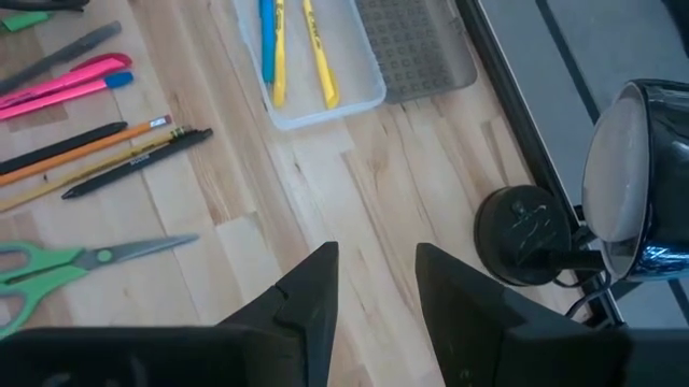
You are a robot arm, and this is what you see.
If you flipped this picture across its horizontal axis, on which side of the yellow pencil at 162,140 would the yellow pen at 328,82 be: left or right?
right

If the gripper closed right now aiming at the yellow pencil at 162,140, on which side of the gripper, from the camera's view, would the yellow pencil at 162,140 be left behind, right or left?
left

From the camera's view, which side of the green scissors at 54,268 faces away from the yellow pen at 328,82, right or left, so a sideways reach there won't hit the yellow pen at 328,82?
left

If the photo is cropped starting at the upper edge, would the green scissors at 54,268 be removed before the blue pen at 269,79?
no

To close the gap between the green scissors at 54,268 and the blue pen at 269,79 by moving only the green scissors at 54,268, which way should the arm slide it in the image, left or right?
right

